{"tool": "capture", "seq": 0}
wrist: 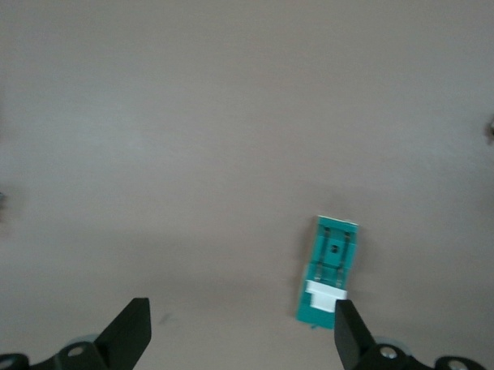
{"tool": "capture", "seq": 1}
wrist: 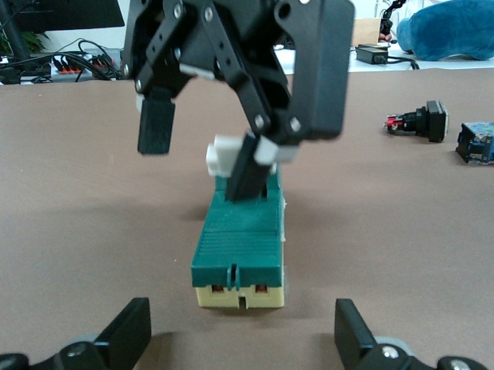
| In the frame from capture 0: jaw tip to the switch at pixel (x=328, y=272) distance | 0.190 metres |
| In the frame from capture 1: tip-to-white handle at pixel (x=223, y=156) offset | left: 0.012 metres / up: 0.084 metres / forward: 0.022 metres |
